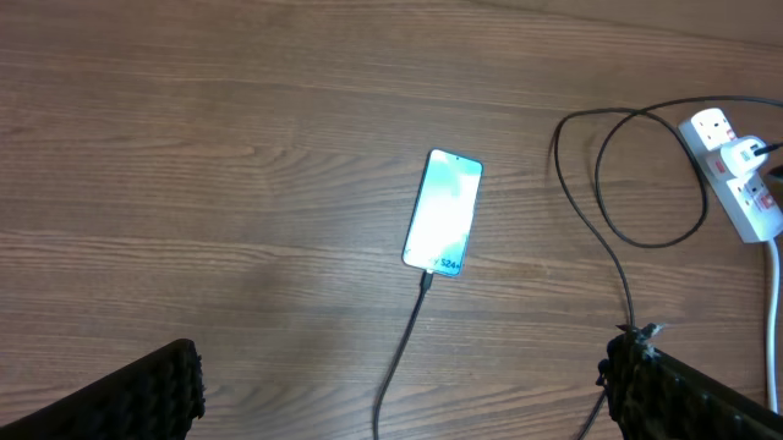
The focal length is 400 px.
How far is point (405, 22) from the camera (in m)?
0.564
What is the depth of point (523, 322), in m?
0.514
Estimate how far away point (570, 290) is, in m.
0.531
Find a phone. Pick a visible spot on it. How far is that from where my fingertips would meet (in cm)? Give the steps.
Where the fingertips would meet: at (388, 361), depth ≈ 9.5 cm
Phone: at (436, 243), depth ≈ 50.6 cm
Ahead = object depth - fingertip depth = 50.6 - 9.5 = 41.1 cm
Right of the fingertips ≈ 5.6 cm
Down from the fingertips ≈ -0.4 cm
Straight-line distance = √(ahead² + right² + down²) = √(41.1² + 5.6² + (-0.4)²) = 41.5 cm
